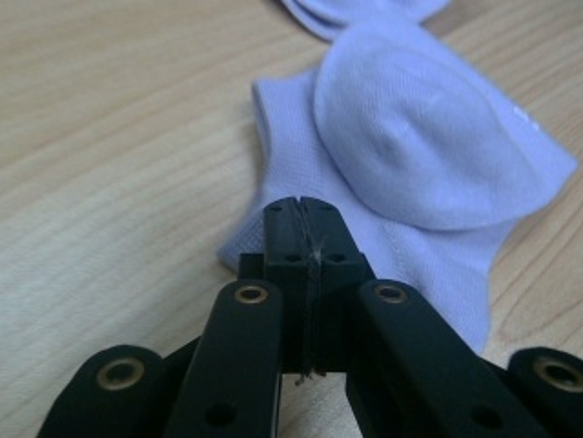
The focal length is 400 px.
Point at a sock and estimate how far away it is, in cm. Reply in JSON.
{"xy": [378, 146], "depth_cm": 10.5}
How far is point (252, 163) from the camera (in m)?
0.127
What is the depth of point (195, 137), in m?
0.129
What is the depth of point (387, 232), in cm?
11.0
